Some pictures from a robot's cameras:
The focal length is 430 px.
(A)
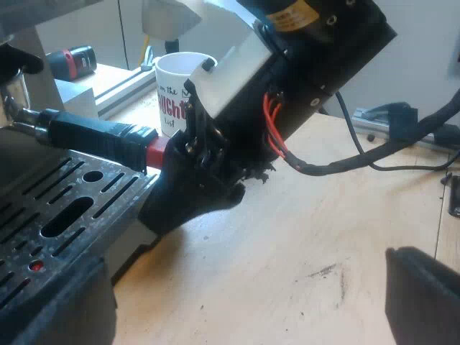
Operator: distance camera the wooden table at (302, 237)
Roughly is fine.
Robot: about 447 mm
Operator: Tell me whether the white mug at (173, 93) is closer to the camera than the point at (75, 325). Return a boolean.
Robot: false
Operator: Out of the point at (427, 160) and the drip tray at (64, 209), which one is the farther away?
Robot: the point at (427, 160)
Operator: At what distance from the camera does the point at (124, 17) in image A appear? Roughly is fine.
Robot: about 1521 mm
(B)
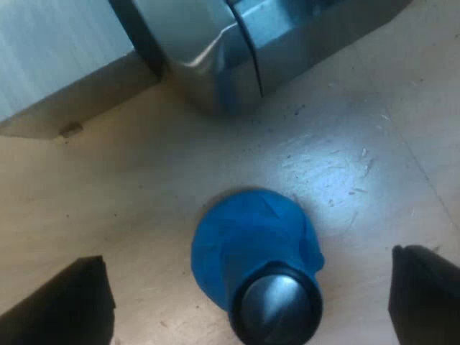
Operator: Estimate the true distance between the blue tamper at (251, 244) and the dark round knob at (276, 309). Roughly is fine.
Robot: about 27 mm
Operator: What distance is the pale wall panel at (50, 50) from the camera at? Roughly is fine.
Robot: about 126 mm
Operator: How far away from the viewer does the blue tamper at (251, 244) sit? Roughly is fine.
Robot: about 135 mm
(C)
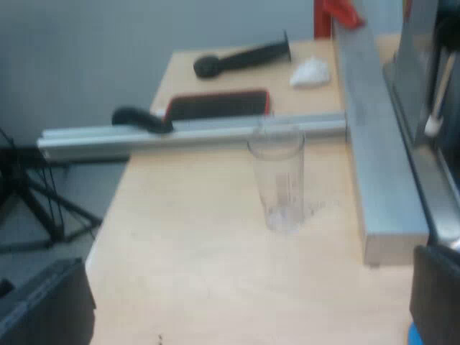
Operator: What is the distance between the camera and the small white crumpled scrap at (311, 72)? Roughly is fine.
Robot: about 636 mm
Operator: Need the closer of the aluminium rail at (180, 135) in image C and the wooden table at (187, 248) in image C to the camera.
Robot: the wooden table
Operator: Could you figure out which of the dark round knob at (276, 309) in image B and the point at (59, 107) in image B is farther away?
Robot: the point at (59, 107) in image B
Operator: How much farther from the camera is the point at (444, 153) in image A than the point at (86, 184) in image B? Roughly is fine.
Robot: 404 mm
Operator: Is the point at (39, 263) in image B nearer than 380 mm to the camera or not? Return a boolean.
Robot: true
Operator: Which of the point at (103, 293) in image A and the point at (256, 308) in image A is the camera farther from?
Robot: the point at (256, 308) in image A
